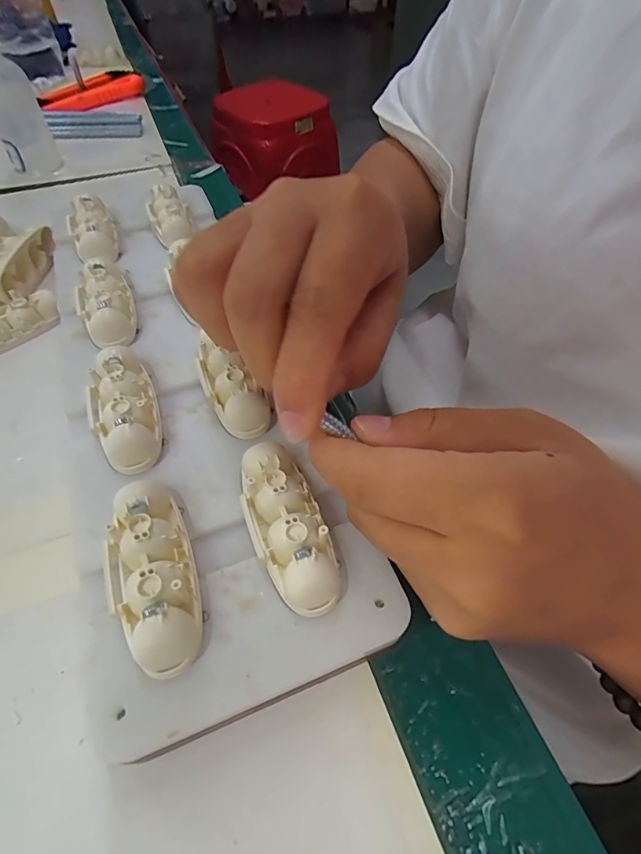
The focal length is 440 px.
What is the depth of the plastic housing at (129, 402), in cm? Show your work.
Edges: (108, 347), (138, 474)
Actual size across the view: about 5.4 cm
Size in pixels = sqrt((138 - 108)^2 + (474 - 347)^2) = 130 px
Distance from the camera = focal length * actual size / size in pixels = 440 * 5.4 / 130 = 18.3 cm
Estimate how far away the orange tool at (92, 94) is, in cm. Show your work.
Edges: (40, 107), (143, 78)
Actual size across the view: about 10.9 cm
Size in pixels = sqrt((143 - 40)^2 + (107 - 78)^2) = 107 px
Distance from the camera = focal length * actual size / size in pixels = 440 * 10.9 / 107 = 44.8 cm
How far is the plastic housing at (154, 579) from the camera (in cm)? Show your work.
Edges: (135, 481), (168, 677)
Actual size across the view: about 6.3 cm
Size in pixels = sqrt((168 - 135)^2 + (677 - 481)^2) = 199 px
Distance from the camera = focal length * actual size / size in pixels = 440 * 6.3 / 199 = 13.9 cm
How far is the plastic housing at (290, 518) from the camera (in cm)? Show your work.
Edges: (251, 446), (325, 613)
Actual size across the view: about 6.3 cm
Size in pixels = sqrt((325 - 251)^2 + (613 - 446)^2) = 183 px
Distance from the camera = focal length * actual size / size in pixels = 440 * 6.3 / 183 = 15.1 cm
